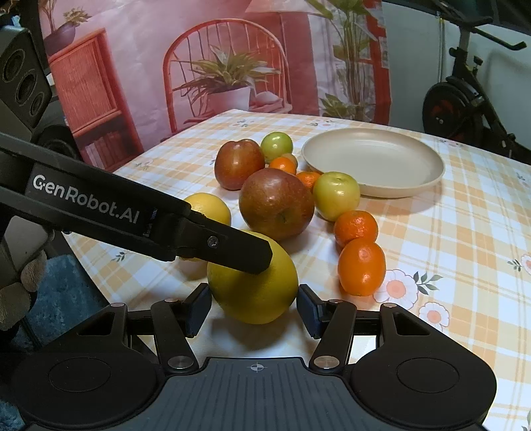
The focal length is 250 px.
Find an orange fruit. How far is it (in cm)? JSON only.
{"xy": [362, 259], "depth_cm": 15.6}
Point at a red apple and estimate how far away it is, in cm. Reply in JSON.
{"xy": [240, 159], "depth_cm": 28.0}
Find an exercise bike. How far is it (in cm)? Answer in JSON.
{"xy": [445, 108], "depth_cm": 90.7}
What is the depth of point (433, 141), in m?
0.357
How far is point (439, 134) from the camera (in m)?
1.033
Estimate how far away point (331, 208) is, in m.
0.214
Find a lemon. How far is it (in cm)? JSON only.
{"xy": [251, 298], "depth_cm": 12.4}
